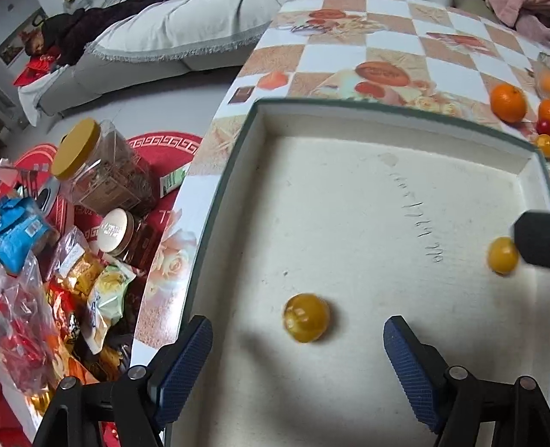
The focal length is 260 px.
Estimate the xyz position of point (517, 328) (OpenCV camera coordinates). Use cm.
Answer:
(14.4, 6.0, 9.8)

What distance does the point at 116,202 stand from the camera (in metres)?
0.376

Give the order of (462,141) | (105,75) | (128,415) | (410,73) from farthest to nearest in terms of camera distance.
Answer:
(105,75) → (410,73) → (462,141) → (128,415)

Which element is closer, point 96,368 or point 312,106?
point 312,106

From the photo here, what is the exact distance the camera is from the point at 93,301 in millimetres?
292

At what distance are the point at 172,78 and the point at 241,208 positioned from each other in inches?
58.91

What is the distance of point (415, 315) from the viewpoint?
0.389 ft

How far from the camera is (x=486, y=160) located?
14.3 centimetres

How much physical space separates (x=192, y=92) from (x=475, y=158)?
1.304 metres

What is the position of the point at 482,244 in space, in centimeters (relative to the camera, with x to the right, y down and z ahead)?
(12.6, 1.0, 12.5)

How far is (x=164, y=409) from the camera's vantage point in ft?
0.198

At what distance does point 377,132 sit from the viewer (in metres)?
0.163

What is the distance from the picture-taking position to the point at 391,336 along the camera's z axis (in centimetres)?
9.6

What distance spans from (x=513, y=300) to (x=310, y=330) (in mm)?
128

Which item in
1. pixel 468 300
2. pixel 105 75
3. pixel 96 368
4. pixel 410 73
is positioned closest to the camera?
pixel 468 300

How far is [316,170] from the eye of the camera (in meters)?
0.170

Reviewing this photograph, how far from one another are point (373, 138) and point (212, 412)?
20.3cm

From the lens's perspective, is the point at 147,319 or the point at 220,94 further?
the point at 220,94

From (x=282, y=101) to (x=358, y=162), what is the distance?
65 mm

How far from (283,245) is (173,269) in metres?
0.076

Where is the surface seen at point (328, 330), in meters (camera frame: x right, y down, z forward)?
(0.027, 0.055, 0.126)

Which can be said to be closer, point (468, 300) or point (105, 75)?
point (468, 300)

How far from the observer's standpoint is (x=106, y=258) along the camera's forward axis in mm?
364
